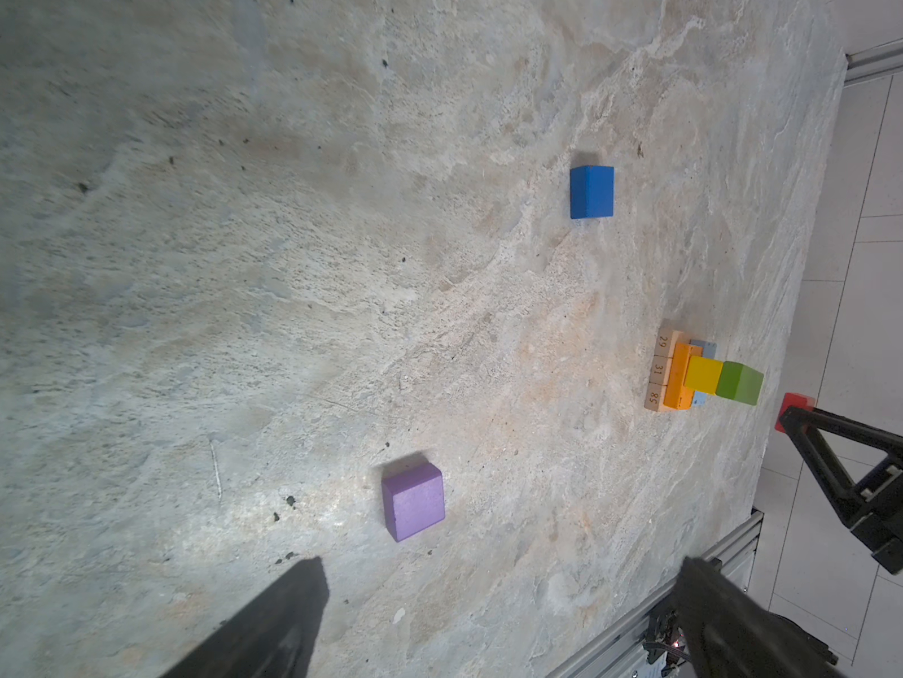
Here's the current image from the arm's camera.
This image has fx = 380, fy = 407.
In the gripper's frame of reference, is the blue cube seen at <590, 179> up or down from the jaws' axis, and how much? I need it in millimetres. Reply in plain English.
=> Move 76 millimetres up.
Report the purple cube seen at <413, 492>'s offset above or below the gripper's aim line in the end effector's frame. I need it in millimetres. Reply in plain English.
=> The up/down offset of the purple cube seen at <413, 492> from the tool axis, in the end effector's frame, is 62 millimetres down.
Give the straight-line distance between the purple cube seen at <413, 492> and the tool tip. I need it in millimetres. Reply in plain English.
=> Around 120 millimetres to the purple cube seen at <413, 492>.
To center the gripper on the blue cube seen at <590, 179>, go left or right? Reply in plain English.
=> For the blue cube seen at <590, 179>, it's right.
